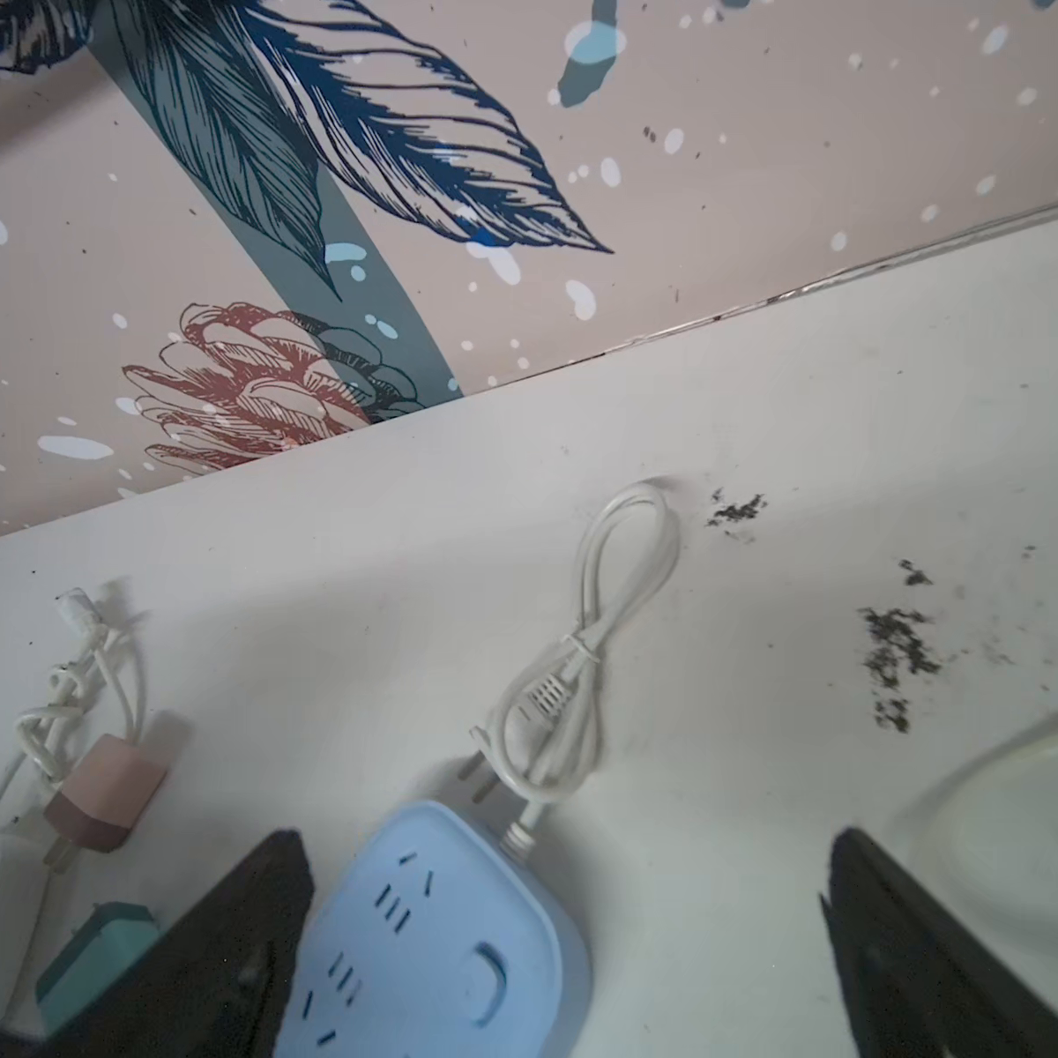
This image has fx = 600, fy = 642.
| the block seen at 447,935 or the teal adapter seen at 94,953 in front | The block. |
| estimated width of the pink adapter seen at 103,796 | 5 centimeters. |
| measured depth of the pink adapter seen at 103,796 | 31 centimeters. |
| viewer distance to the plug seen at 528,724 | 27 centimeters. |
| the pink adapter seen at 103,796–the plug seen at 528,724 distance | 23 centimeters. |
